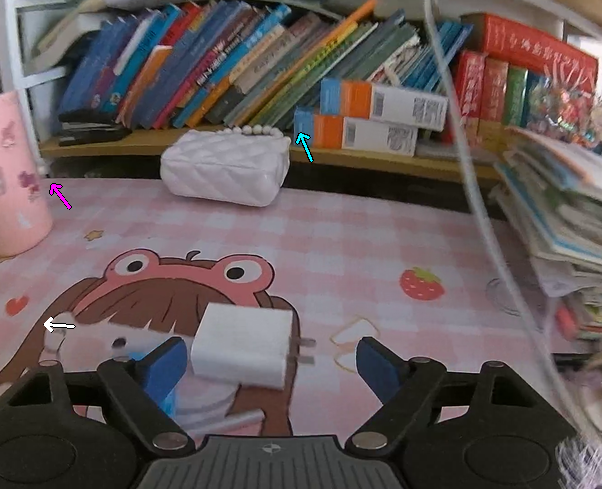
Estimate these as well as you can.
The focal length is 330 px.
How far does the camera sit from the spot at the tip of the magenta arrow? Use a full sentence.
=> The distance from the camera to the spot at the tip of the magenta arrow is 15.5 in.
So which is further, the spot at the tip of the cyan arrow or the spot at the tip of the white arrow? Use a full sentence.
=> Of the spot at the tip of the cyan arrow and the spot at the tip of the white arrow, the one farther from the camera is the spot at the tip of the cyan arrow.
